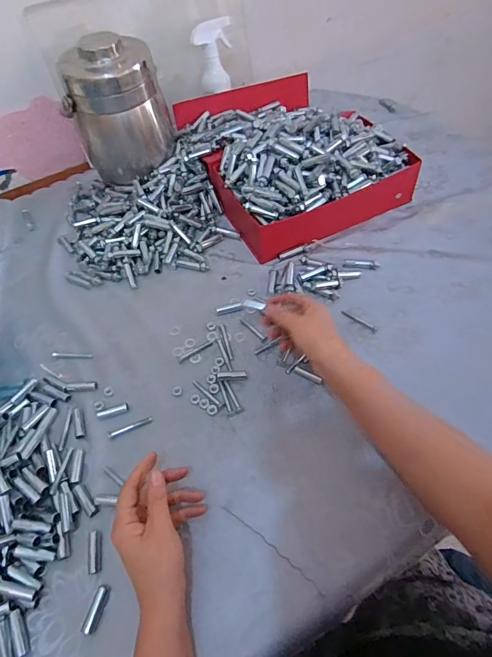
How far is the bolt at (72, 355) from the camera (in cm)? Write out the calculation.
Endpoints: (51, 355), (93, 357)
Physical size ≈ 6.1 cm
Size in pixels = √((93 − 51)² + (357 − 355)²) = 42 px
Focal length ≈ 400 px
Distance = focal length × physical size / size in pixels = 400 × 6.1 / 42 = 58.1 cm
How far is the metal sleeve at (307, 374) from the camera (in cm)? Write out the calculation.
Endpoints: (294, 369), (322, 383)
Physical size ≈ 4.1 cm
Size in pixels = √((322 − 294)² + (383 − 369)²) = 31 px
Distance = focal length × physical size / size in pixels = 400 × 4.1 / 31 = 52.9 cm
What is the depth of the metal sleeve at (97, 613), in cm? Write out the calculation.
Endpoints: (106, 584), (85, 636)
Physical size ≈ 5.5 cm
Size in pixels = √((106 − 85)² + (636 − 584)²) = 56 px
Distance = focal length × physical size / size in pixels = 400 × 5.5 / 56 = 39.3 cm
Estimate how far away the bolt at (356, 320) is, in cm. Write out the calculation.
Endpoints: (341, 311), (376, 331)
Physical size ≈ 5.8 cm
Size in pixels = √((376 − 341)² + (331 − 311)²) = 40 px
Distance = focal length × physical size / size in pixels = 400 × 5.8 / 40 = 58.0 cm
